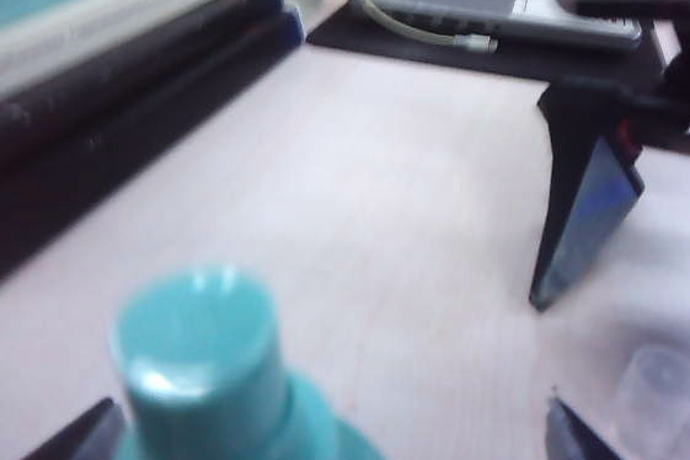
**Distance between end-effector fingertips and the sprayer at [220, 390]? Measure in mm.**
~50 mm.

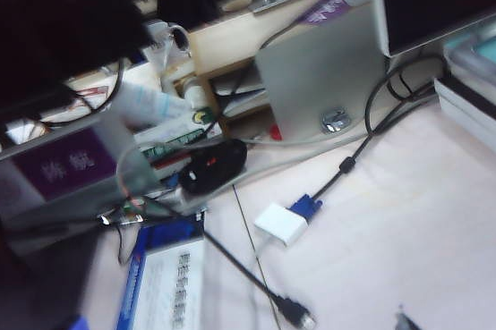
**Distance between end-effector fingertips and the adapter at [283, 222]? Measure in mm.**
~416 mm.

